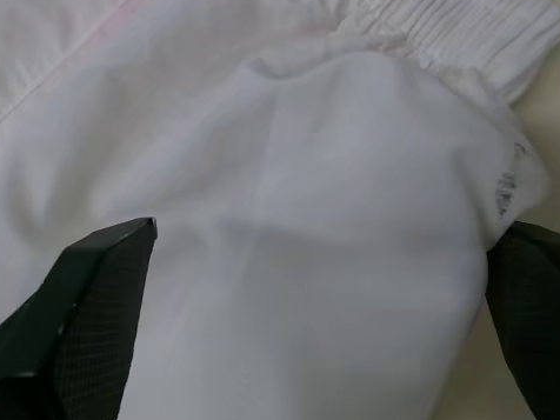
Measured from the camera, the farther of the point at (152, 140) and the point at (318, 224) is the point at (152, 140).
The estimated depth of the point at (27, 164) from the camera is 13 centimeters.
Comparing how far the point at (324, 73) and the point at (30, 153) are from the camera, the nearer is the point at (324, 73).
